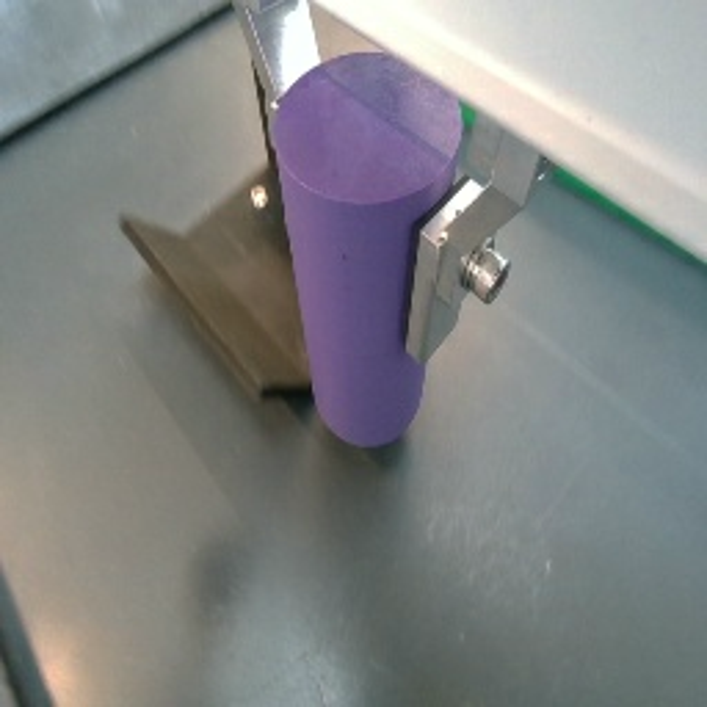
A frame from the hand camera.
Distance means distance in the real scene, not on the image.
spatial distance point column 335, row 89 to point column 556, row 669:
174 mm
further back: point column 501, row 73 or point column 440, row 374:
Point column 440, row 374
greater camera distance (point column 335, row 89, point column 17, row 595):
Point column 17, row 595
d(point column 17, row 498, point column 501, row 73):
242 mm
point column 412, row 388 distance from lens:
170 mm
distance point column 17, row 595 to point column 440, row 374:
206 mm
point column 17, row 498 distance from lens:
204 mm
